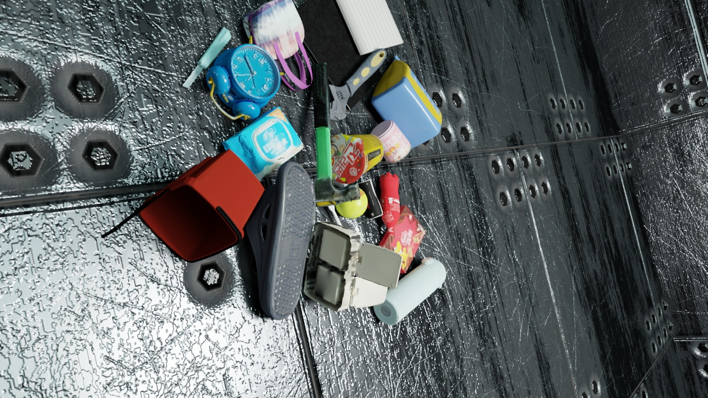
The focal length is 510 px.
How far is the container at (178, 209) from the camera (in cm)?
71.9
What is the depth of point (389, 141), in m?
1.106
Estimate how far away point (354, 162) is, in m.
0.993
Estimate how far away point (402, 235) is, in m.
1.129
